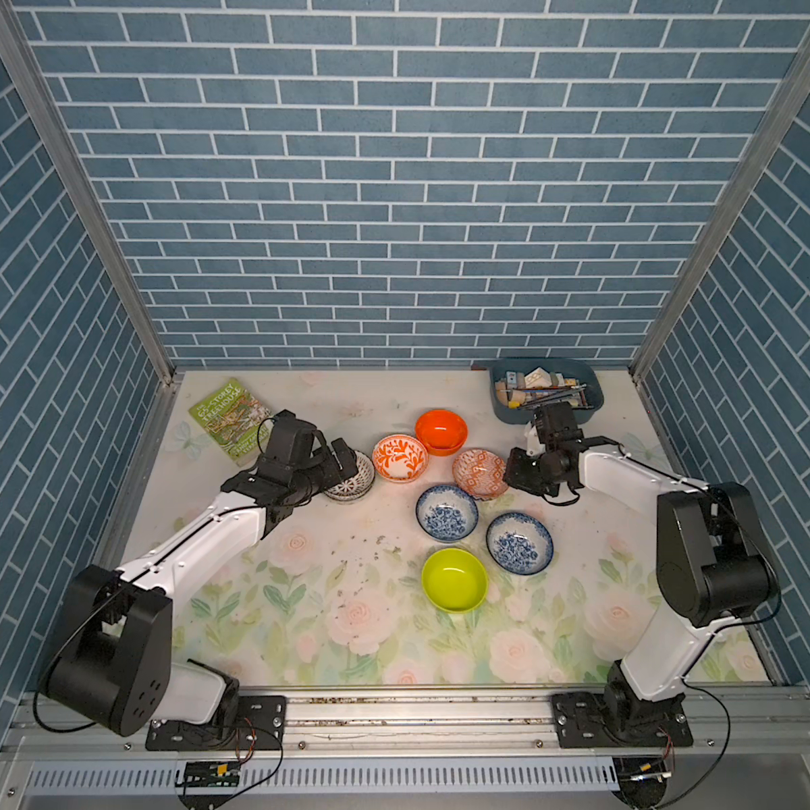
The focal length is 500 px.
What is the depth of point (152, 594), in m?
0.45
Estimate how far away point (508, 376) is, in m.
1.17
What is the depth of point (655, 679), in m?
0.61
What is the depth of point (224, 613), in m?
0.86
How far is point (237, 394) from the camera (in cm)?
113.5
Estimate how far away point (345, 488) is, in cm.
98.9
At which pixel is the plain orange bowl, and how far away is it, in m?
(440, 432), 1.080 m
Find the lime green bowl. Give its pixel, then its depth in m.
(456, 580), 0.893 m
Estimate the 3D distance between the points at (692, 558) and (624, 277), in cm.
75.7
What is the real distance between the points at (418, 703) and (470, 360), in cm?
77.5
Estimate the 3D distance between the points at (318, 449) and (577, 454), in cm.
38.8
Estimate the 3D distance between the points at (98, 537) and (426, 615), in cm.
66.1
